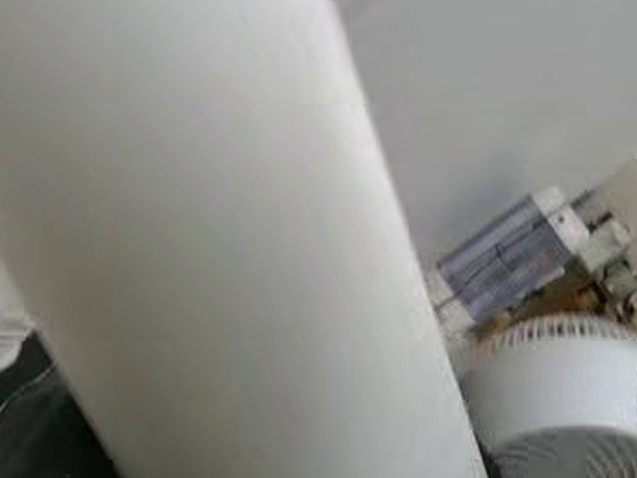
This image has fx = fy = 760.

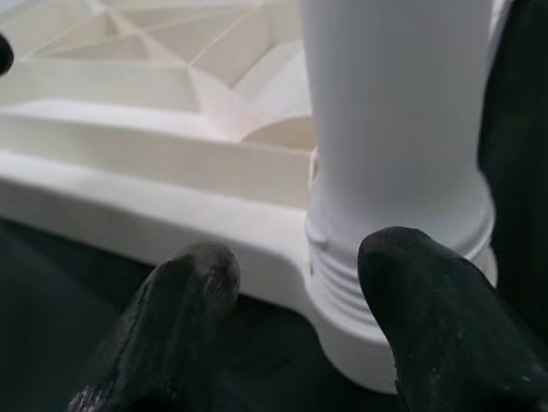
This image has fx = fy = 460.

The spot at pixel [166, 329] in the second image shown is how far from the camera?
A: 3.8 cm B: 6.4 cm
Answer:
B: 6.4 cm
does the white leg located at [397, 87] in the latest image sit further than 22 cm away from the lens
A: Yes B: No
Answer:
B: No
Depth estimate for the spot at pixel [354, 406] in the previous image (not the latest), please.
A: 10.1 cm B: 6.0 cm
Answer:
B: 6.0 cm
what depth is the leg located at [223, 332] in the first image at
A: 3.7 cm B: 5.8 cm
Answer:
B: 5.8 cm
